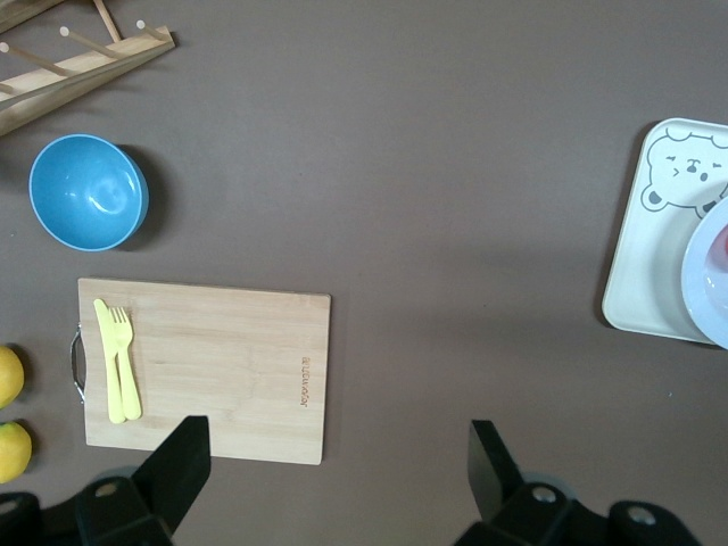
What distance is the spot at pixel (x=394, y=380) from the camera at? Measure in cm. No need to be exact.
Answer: 60
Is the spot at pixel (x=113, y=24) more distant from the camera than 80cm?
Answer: no
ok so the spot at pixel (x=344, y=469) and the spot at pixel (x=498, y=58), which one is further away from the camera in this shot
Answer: spot at pixel (x=344, y=469)
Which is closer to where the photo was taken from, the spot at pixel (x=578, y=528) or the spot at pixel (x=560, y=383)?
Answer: spot at pixel (x=578, y=528)
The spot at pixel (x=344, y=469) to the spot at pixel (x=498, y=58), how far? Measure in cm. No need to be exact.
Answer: 57
